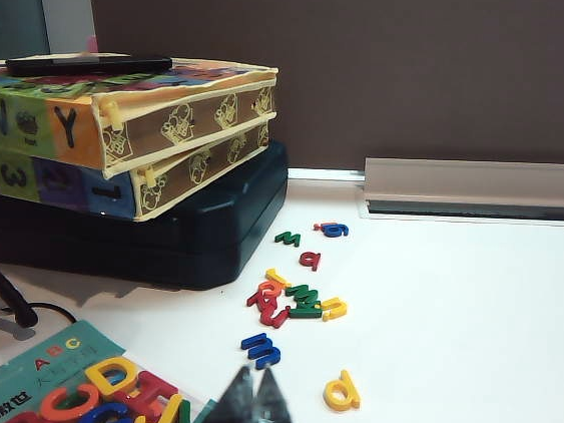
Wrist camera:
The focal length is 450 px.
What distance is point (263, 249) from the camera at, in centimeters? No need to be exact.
approximately 54 centimeters

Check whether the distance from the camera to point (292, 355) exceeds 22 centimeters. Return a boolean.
true

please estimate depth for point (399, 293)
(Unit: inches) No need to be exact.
approximately 18 inches

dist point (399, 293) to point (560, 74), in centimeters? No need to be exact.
approximately 45 centimeters

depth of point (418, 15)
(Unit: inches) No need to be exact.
approximately 25 inches

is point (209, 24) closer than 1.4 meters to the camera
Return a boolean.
true

